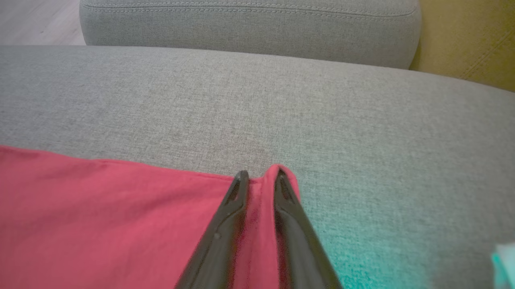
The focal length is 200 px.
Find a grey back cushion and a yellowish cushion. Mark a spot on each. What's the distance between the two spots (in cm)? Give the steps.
Grey back cushion: at (250, 27), depth ≈ 27.1 cm
Yellowish cushion: at (470, 36), depth ≈ 23.5 cm
Gap across the image ≈ 28.5 cm
Depth gap = 27.1 − 23.5 = 3.6 cm
Straight-line distance = √(gap across the image² + depth gap²) = √(28.5² + 3.6²) = 28.7 cm
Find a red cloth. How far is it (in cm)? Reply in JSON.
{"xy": [100, 216], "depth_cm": 9.0}
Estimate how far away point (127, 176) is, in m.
0.101
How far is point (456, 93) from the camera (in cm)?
15.8
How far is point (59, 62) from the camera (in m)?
0.165
